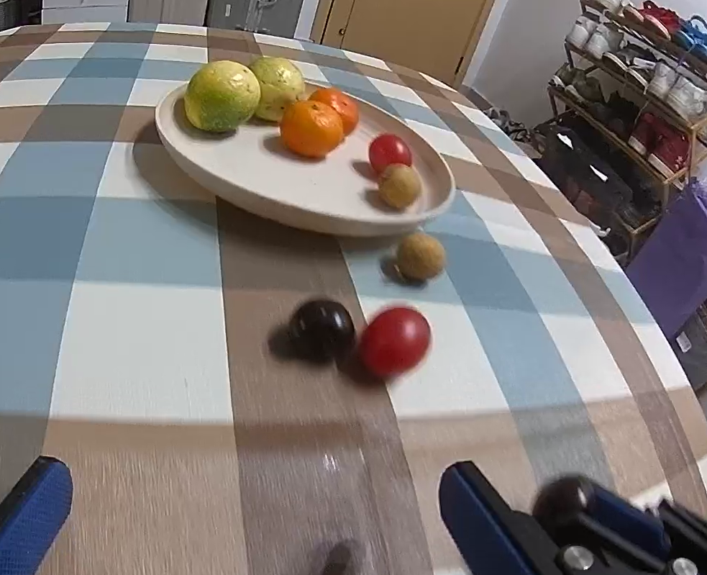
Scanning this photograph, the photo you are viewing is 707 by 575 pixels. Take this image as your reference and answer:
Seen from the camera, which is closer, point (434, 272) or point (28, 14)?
point (434, 272)

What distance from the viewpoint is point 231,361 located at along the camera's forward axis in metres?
0.20

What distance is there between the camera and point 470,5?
2.61 metres

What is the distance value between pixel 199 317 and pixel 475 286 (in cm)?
19.9

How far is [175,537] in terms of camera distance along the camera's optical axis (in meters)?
0.13

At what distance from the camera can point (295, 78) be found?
1.172 feet

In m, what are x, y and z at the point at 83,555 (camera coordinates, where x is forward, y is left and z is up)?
(0.114, 0.092, -0.096)

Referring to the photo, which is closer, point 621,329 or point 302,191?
point 302,191

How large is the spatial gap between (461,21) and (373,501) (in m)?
3.31

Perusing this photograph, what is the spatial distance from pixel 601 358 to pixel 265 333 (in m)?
0.28

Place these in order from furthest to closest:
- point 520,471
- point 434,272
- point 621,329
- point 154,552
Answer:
point 621,329, point 434,272, point 520,471, point 154,552

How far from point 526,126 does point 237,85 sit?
2717mm

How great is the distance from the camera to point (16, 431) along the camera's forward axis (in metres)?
0.13

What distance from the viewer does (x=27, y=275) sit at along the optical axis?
186 millimetres

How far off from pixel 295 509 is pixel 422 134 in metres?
0.46

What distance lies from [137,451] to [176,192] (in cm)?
18.3

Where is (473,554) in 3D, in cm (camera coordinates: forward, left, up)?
(9.1, -3.3, -6.2)

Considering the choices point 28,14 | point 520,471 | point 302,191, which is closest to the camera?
point 520,471

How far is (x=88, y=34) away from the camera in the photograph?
49.0 cm

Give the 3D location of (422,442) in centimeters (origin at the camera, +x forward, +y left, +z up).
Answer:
(20.7, -3.6, -7.4)

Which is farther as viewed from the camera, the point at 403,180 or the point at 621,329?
the point at 621,329

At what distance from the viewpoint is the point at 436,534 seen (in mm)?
175

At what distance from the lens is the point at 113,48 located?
18.07 inches
